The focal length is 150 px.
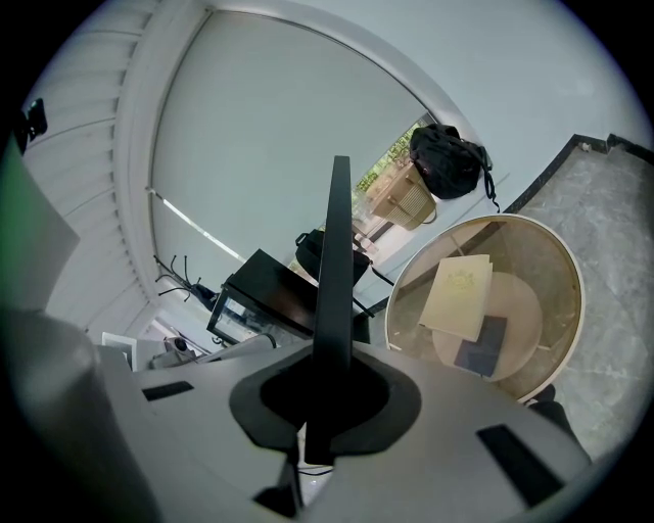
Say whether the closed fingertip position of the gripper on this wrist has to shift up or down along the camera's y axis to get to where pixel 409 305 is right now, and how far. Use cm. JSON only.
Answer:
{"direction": "down", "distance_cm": 11.5}

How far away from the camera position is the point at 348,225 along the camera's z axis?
0.103 m

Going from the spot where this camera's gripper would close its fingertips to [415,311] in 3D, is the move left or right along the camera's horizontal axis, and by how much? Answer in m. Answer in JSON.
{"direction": "right", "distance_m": 0.345}

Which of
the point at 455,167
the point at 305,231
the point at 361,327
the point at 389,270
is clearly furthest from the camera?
the point at 361,327

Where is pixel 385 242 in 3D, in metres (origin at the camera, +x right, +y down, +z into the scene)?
(0.394, -0.156, 1.065)

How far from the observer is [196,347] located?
2.781 m

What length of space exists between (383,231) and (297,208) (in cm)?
67.1

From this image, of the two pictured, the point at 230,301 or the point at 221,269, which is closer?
the point at 230,301

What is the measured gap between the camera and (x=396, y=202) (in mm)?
787

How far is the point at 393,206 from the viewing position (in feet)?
2.640

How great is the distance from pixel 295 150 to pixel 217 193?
77.7 centimetres

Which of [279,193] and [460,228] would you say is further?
[279,193]

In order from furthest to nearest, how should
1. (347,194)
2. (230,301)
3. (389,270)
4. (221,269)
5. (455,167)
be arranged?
(221,269) > (389,270) > (230,301) > (455,167) > (347,194)

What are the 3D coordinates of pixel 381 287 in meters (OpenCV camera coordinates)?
(0.383, 0.172, 1.121)

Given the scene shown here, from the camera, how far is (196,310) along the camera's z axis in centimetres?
234.9

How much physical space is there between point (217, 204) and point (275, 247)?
65.7 centimetres

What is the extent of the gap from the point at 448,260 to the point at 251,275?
3.187ft

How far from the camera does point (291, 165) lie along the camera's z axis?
902mm

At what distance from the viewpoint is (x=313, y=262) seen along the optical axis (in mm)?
1089

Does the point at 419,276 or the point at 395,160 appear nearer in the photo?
the point at 419,276

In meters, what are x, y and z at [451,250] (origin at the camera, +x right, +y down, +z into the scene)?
(0.529, -0.061, 0.580)

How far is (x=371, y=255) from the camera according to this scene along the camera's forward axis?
3.661ft

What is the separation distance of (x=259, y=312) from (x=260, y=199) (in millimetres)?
813

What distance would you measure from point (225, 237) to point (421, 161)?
164.4 centimetres

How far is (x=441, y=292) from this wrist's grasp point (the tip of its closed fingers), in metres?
0.440

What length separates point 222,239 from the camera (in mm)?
1343

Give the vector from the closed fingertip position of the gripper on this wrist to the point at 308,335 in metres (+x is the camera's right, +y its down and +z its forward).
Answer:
(-0.126, 0.370, 0.766)
